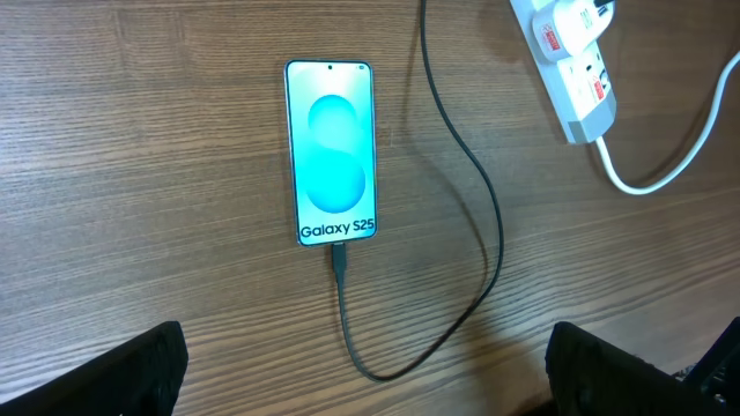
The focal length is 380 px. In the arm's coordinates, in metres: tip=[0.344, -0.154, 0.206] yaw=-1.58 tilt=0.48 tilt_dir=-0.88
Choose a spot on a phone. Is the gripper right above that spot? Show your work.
Phone: at (327, 84)
Going straight down, the gripper lands at: (265, 210)
Offset right in the image ~ 0.048 m
Offset up in the image ~ 0.098 m
Image right, in the arm's axes = (cos(yaw), sin(yaw)) = (cos(-1.58), sin(-1.58)) = (-0.009, -1.000)
Image up, in the arm's axes = (-sin(yaw), cos(yaw)) = (1.000, -0.009)
Move = offset right * image right + offset up * image up = 0.048 * (-0.009, -1.000) + 0.098 * (1.000, -0.009) = (0.098, -0.049) m
Goal = tip + move = (0.344, -0.154) + (0.098, -0.049) = (0.442, -0.203) m
Distance to move = sqrt(0.098**2 + (-0.049)**2) = 0.110 m
Lined up (within 0.02 m)? 0.110 >= 0.02, so no
